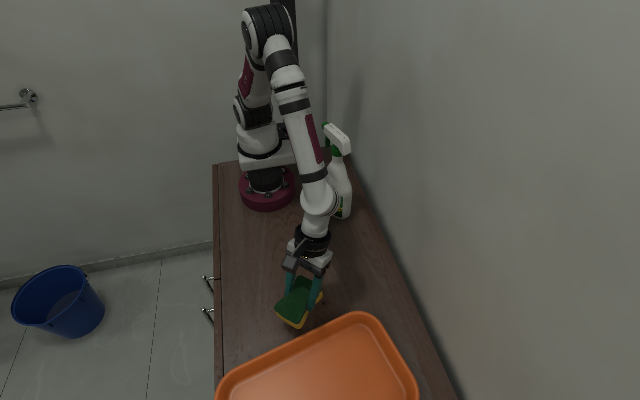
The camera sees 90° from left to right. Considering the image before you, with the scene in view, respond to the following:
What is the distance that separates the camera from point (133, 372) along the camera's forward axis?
1.41 metres

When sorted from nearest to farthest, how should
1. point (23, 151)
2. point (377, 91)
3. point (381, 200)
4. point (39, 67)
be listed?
point (377, 91) → point (381, 200) → point (39, 67) → point (23, 151)

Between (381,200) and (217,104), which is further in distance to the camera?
(217,104)

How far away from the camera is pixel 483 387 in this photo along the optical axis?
21.63 inches

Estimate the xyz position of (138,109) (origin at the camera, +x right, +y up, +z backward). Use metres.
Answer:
(-0.665, 0.332, -1.182)

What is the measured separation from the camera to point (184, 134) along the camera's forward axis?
1297 millimetres

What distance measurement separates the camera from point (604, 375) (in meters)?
0.33

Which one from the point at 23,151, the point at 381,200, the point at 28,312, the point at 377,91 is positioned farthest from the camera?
the point at 28,312

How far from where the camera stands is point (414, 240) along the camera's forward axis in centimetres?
72.2

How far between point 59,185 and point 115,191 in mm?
198

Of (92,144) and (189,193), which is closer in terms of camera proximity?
(92,144)

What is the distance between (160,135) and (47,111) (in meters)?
0.35

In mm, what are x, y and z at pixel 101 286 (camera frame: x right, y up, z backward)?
(-1148, -455, -1695)

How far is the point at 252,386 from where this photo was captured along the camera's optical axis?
0.64 metres

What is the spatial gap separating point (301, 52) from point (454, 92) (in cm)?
82.5

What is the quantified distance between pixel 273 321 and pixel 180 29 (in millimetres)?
935

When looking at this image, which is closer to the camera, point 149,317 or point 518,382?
point 518,382

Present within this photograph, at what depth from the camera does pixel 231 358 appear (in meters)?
0.68

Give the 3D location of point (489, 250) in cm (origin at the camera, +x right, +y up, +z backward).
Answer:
(24.6, -7.3, -46.9)

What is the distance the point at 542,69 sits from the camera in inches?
13.08

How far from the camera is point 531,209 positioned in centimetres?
37.9

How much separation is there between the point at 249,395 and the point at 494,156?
607 millimetres

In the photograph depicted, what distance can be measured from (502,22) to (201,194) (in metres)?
1.42
